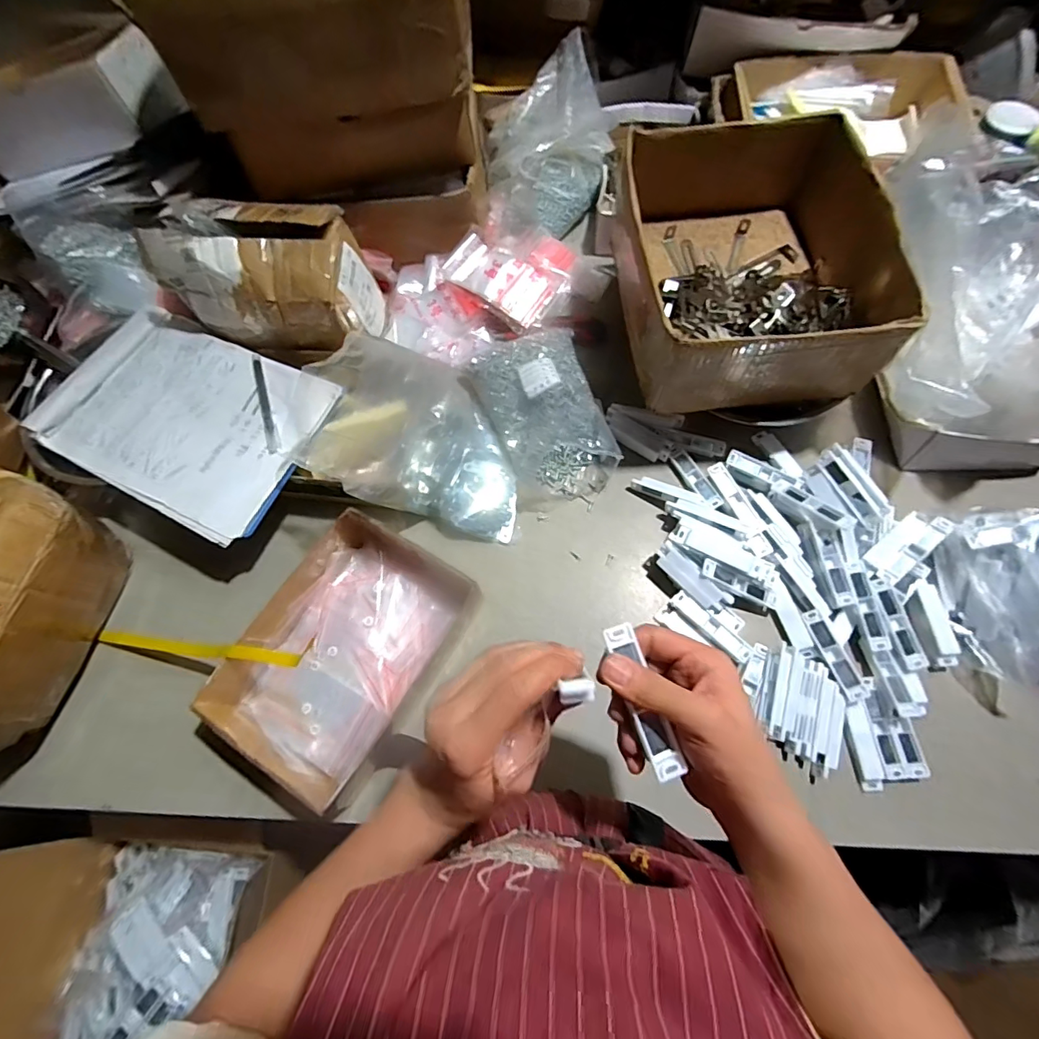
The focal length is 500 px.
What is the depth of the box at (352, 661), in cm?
53.1
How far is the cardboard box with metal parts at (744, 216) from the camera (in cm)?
57.3
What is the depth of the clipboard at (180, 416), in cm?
58.3
